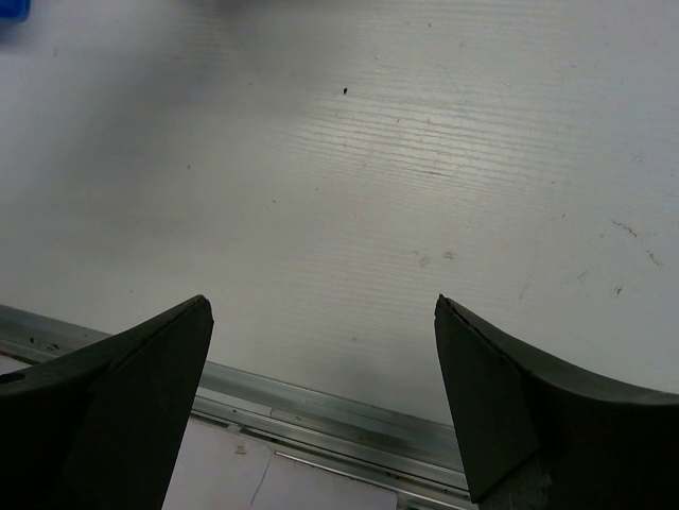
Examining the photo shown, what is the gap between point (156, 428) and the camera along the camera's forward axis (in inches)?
4.16

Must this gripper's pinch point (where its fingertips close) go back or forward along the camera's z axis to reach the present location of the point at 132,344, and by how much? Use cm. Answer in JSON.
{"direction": "back", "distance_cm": 5.3}

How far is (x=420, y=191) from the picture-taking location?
0.262 meters

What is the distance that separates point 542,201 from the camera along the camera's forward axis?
0.812 feet

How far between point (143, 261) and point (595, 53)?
1.063 feet

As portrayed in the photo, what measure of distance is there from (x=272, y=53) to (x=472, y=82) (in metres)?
0.133

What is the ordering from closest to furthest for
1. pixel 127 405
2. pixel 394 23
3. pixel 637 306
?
pixel 127 405, pixel 637 306, pixel 394 23

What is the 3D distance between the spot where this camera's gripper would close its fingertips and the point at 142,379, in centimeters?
6.6

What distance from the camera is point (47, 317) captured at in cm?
32.5

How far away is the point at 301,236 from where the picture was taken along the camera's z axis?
0.279 metres

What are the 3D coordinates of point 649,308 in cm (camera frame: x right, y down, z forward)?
(17.9, 2.7, 23.8)

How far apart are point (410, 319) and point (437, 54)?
6.56 inches

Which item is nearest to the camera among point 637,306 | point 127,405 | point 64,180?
point 127,405

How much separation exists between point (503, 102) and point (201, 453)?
308mm

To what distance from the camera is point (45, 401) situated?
66mm

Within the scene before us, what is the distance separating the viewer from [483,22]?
0.251 meters

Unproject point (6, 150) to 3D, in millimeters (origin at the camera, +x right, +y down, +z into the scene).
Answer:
(-265, -88, 327)

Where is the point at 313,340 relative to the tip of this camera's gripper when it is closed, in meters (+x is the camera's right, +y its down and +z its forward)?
(-0.011, 0.036, 0.130)

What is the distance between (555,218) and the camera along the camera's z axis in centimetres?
24.6

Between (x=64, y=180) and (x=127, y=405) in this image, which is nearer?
(x=127, y=405)

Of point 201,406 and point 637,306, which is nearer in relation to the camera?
point 637,306

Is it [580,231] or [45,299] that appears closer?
[580,231]

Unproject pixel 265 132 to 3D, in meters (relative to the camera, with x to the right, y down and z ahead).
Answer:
(-0.050, -0.088, 0.282)

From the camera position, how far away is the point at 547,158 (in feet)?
0.807

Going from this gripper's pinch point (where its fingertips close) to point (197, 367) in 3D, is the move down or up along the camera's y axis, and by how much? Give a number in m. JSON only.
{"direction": "down", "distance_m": 0.018}

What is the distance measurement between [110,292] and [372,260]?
0.200 m
